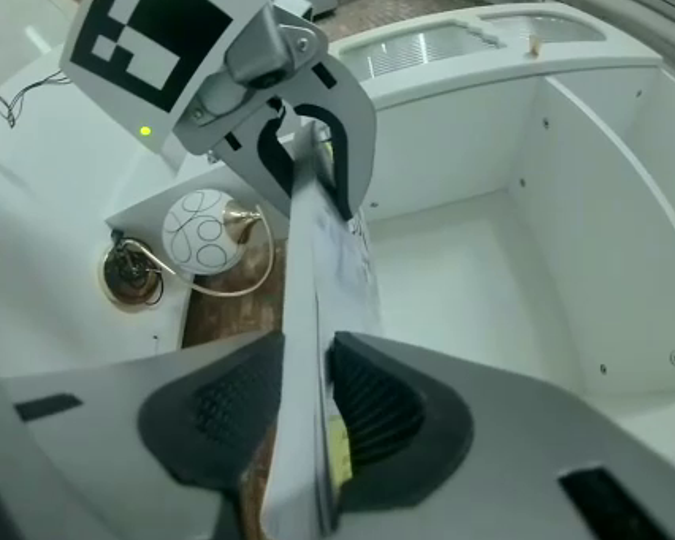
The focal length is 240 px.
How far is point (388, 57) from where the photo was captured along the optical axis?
11.12 inches

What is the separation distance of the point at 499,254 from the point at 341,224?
349 mm

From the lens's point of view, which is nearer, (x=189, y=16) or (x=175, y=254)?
(x=189, y=16)

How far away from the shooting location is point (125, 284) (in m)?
0.41

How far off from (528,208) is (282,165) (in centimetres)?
42.6

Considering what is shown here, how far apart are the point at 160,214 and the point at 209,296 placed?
282 mm

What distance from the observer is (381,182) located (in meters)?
0.36

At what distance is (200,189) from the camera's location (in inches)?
13.04

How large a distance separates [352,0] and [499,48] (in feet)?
9.39

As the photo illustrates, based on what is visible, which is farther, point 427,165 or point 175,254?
point 427,165

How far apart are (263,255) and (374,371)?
1.830 feet

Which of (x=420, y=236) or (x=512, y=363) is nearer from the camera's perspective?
(x=512, y=363)

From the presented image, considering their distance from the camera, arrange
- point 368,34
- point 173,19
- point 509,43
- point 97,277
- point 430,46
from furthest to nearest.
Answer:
point 97,277
point 368,34
point 430,46
point 509,43
point 173,19

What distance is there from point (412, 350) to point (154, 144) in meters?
0.14

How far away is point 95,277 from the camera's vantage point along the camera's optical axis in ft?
1.18

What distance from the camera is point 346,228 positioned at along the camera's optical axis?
0.18 meters

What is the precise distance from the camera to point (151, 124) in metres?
0.07

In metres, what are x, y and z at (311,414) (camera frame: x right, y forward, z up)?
(-0.011, 0.108, -0.068)

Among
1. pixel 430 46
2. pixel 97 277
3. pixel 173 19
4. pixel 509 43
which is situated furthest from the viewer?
pixel 97 277

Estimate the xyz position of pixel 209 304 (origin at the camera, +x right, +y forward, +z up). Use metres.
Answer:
(-0.331, 0.588, -0.103)

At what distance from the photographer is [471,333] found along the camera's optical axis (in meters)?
0.36

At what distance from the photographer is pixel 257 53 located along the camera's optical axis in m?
0.07

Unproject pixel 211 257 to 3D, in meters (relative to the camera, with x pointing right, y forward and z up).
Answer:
(-0.169, 0.298, 0.012)
